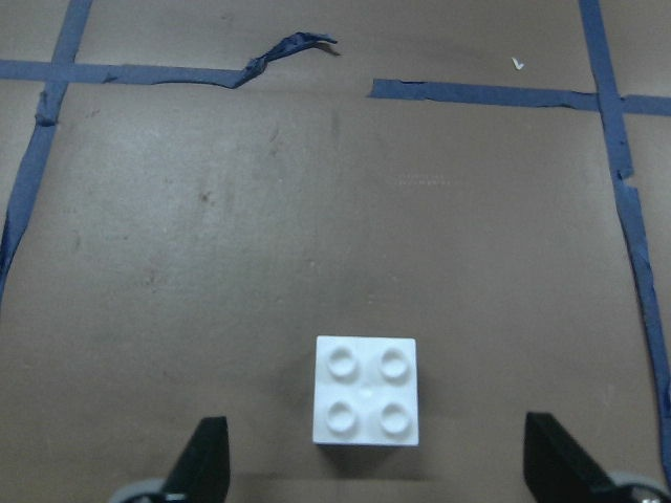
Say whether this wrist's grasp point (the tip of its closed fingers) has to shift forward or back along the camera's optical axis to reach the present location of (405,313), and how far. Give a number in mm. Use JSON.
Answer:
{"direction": "forward", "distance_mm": 20}

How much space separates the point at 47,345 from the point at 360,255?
0.382 feet

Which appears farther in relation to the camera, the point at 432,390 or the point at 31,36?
the point at 31,36

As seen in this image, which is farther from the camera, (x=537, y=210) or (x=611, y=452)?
(x=537, y=210)

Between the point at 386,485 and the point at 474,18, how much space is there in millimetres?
207

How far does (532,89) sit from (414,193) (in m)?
0.077

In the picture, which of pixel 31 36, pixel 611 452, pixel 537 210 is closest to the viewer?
pixel 611 452

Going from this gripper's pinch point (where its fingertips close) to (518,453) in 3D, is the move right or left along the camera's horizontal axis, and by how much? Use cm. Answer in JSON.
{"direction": "right", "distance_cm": 4.9}

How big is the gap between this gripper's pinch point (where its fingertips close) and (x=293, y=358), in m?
0.036

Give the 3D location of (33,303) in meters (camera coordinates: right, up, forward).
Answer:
(-0.111, -0.019, 0.176)

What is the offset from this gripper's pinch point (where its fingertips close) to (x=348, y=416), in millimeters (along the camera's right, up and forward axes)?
(-8, 8, -13)

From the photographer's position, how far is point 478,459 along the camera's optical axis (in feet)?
0.537

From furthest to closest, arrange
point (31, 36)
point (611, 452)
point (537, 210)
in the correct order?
1. point (31, 36)
2. point (537, 210)
3. point (611, 452)

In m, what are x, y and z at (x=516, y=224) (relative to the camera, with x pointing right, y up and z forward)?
(0.071, 0.011, 0.194)

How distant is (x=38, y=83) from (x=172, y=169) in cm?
7.4

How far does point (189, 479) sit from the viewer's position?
0.112 meters

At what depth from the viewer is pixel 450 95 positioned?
0.215 metres

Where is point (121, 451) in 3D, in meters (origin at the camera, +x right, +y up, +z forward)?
(-0.071, -0.066, 0.160)

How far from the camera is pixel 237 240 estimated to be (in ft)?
0.616

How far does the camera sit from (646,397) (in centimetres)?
17.3

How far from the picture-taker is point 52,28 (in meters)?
0.220

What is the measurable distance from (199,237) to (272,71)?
0.083m

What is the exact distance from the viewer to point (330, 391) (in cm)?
15.0

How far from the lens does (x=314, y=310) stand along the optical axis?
179 mm

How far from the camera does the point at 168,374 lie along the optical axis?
170 mm

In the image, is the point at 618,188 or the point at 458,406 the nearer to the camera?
the point at 458,406

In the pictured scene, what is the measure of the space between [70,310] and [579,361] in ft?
0.606
